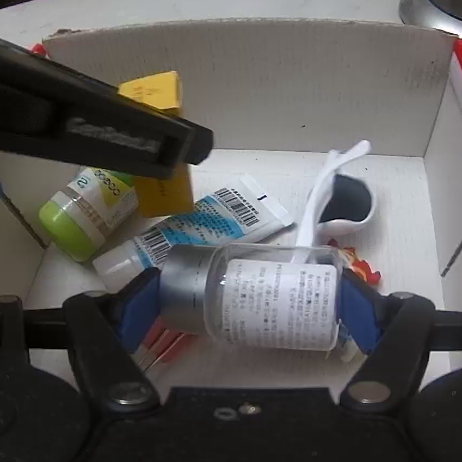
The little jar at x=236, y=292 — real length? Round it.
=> 6 cm.
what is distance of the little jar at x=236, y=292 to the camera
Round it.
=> 13 cm.
